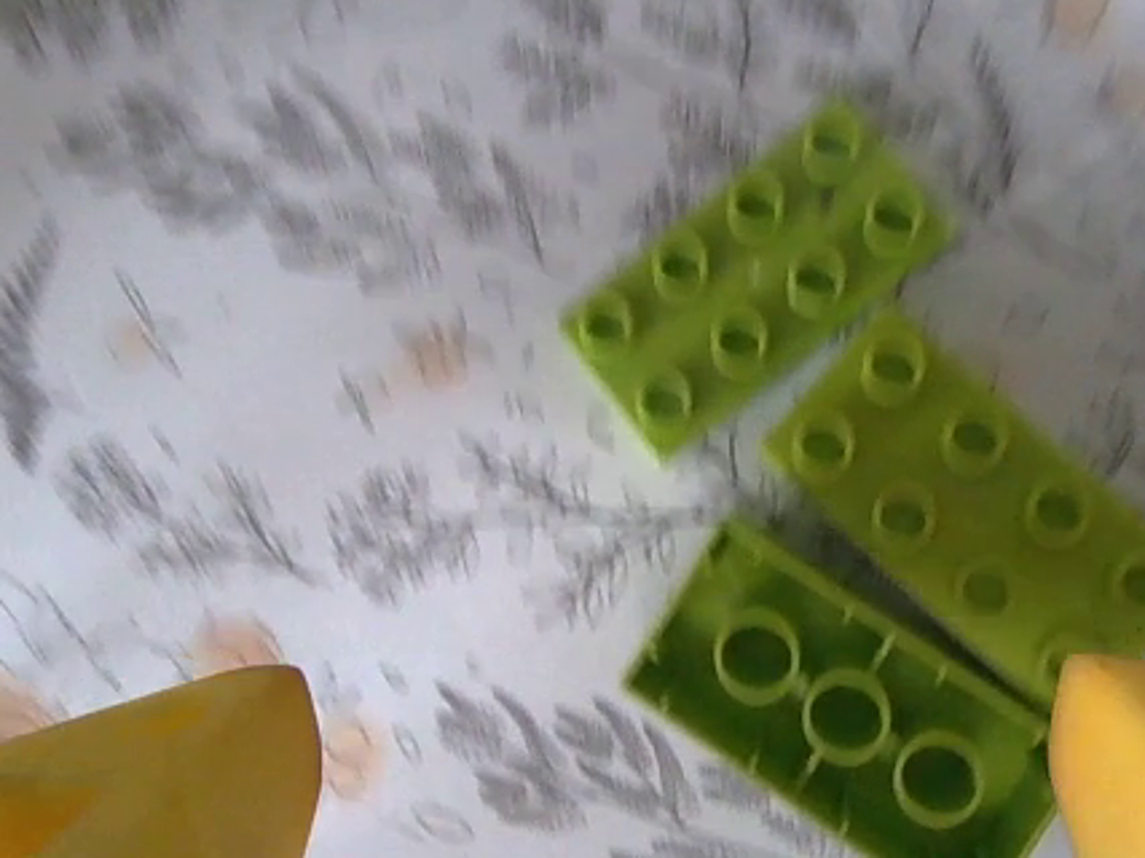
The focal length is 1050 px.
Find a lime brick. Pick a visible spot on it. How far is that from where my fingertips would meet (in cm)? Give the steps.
Where the fingertips would meet: pixel (686, 714), depth: about 9.3 cm
Lime brick: pixel (821, 223), depth: about 17.5 cm
Ahead = object depth - fingertip depth = 17.5 - 9.3 = 8.2 cm
Right of the fingertips: about 2.4 cm
Down from the fingertips: about -5.1 cm
Distance = sqrt(ahead^2 + right^2 + down^2) = sqrt(8.2^2 + 2.4^2 + (-5.1)^2) = 10.0 cm
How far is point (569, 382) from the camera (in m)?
0.191
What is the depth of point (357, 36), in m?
0.203
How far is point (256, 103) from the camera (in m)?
0.205
